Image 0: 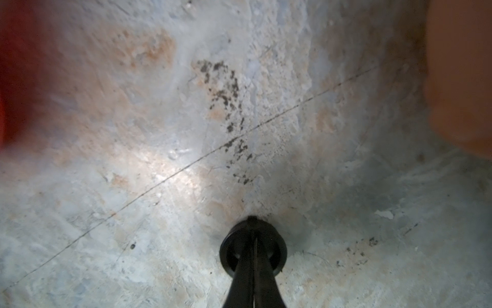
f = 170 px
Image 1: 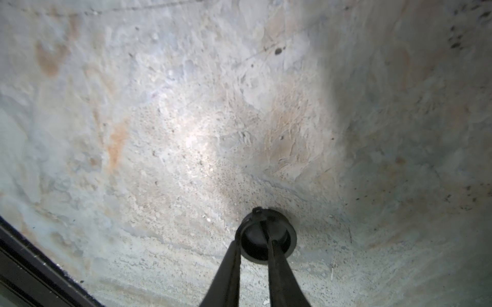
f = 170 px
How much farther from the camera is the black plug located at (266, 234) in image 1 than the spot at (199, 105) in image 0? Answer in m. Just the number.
0.021
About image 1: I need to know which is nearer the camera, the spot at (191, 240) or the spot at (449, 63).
spot at (449, 63)
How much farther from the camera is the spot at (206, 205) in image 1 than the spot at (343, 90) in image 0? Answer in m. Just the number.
0.023
